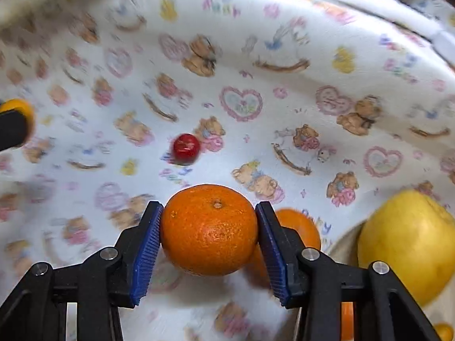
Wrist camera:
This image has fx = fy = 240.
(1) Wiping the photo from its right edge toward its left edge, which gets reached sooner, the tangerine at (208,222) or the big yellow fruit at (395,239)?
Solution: the big yellow fruit
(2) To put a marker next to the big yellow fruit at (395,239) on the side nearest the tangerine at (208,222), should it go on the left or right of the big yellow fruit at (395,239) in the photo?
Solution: left
